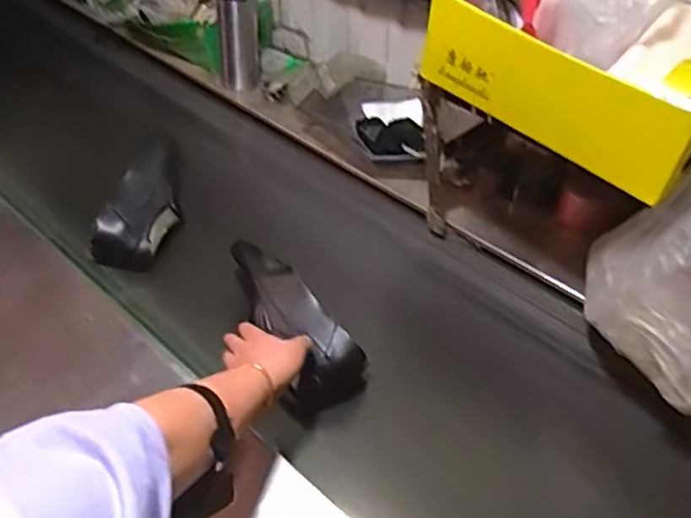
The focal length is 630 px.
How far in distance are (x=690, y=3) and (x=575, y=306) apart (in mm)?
414

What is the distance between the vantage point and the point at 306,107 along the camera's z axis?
3.936 ft

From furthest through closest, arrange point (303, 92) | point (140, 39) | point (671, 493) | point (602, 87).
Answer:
point (140, 39) → point (303, 92) → point (671, 493) → point (602, 87)

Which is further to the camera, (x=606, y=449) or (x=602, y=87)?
(x=606, y=449)

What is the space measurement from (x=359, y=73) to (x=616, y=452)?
0.827 meters

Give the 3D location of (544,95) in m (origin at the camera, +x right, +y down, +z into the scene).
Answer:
(0.224, -0.184, 0.716)

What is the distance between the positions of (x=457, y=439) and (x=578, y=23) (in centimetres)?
52.5

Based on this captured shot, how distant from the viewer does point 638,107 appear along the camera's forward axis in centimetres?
63.1

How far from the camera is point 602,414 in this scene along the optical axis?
2.673ft

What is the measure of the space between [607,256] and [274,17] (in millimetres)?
983

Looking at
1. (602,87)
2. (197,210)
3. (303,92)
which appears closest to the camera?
(602,87)

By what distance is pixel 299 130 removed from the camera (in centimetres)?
120.4

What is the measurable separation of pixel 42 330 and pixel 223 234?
295 mm

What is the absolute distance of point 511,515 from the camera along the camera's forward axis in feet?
2.623

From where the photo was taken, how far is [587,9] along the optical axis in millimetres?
700

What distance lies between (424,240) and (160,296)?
43.4 cm

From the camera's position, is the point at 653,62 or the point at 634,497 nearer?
the point at 653,62

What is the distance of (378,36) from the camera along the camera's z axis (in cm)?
125.5

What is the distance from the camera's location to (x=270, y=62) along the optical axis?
1416 millimetres

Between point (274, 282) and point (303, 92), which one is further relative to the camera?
point (303, 92)

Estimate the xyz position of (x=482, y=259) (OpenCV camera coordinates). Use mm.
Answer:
(213, 1, 993)

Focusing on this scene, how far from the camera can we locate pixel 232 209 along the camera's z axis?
1.055 metres

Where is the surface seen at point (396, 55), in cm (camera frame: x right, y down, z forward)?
(10.1, -40.1, 125.1)
